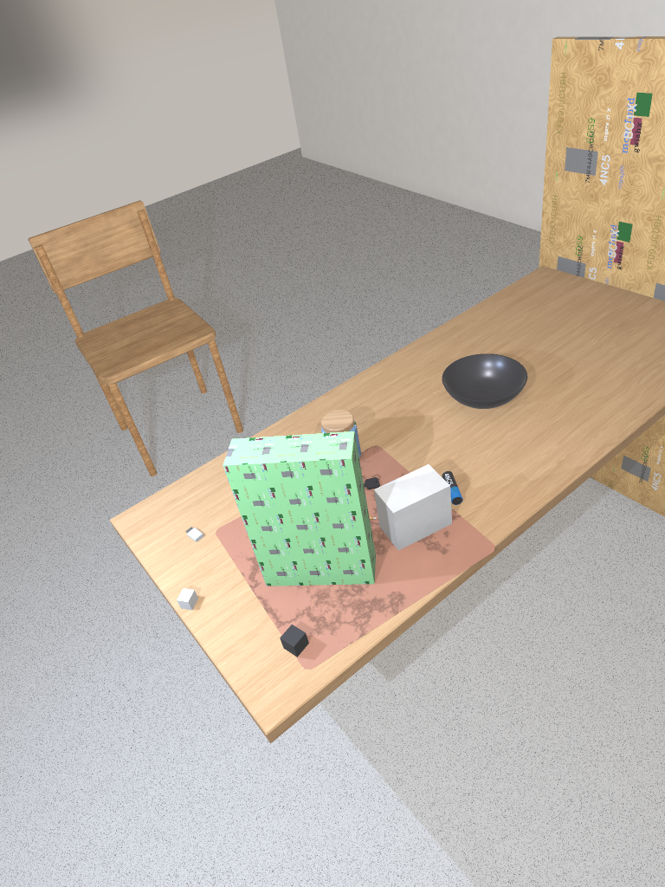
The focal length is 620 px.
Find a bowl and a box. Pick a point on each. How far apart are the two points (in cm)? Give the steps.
Bowl: at (484, 380), depth ≈ 139.2 cm
Box: at (304, 508), depth ≈ 92.1 cm
Gap in the image plane ≈ 44.7 cm
Depth gap = 139.2 - 92.1 = 47.1 cm
Distance = √(gap in the image plane² + depth gap²) = √(44.7² + 47.1²) = 64.9 cm
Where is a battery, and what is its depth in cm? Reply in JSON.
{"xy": [454, 488], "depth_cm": 113.4}
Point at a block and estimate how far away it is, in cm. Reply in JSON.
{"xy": [187, 598], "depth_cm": 103.3}
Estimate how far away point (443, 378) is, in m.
1.346
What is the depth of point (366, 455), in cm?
127.2
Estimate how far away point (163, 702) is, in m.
1.673
